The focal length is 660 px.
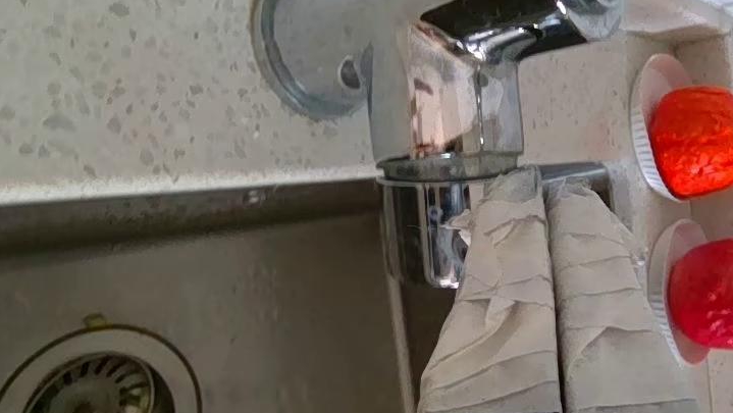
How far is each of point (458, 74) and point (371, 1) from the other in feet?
0.118

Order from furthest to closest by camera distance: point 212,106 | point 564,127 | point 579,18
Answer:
point 564,127
point 212,106
point 579,18

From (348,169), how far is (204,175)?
57 millimetres

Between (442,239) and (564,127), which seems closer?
(442,239)

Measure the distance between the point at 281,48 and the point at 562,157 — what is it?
199 mm

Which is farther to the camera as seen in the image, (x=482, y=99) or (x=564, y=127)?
(x=564, y=127)

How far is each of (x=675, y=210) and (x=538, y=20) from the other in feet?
1.064

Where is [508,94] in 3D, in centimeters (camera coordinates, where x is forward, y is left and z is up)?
(18.5, -4.0, 3.2)

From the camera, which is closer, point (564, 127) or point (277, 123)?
point (277, 123)

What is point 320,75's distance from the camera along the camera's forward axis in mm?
216

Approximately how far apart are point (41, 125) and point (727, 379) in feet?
1.559

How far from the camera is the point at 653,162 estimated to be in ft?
1.363

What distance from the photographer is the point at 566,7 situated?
0.158 meters

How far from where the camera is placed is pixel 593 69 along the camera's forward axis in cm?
38.9

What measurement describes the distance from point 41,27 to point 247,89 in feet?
0.189

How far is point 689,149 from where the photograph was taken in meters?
0.406

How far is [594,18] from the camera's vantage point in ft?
0.527

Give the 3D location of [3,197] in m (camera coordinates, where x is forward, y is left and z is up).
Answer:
(0.170, 0.084, 0.002)

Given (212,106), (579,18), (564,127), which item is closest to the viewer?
(579,18)

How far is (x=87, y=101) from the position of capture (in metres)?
0.183

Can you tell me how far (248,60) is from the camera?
216mm

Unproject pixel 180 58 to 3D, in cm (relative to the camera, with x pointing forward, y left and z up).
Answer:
(20.1, 5.2, 4.2)

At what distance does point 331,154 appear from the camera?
238mm
